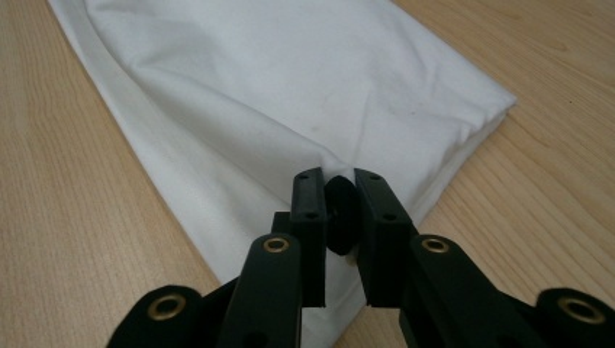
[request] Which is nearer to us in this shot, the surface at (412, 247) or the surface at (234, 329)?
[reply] the surface at (234, 329)
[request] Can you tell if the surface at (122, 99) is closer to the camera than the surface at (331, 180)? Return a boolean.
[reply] false
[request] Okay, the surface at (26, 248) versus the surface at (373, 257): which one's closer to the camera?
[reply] the surface at (373, 257)
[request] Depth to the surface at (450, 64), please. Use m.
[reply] approximately 0.183 m
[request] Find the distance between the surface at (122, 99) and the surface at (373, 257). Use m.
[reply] approximately 0.153 m
